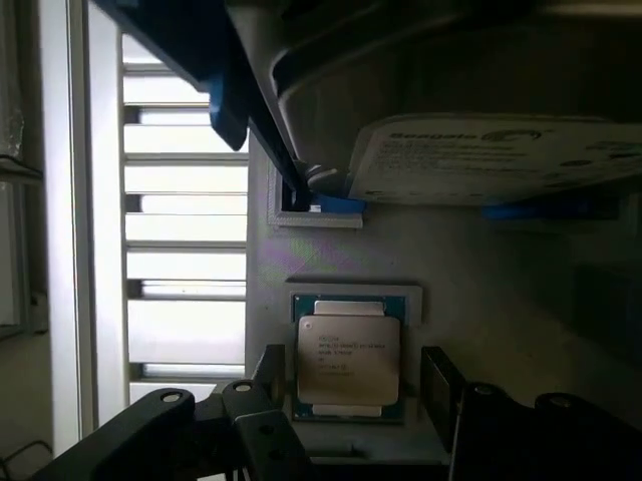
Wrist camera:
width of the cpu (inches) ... 1.7
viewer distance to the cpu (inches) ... 6.4
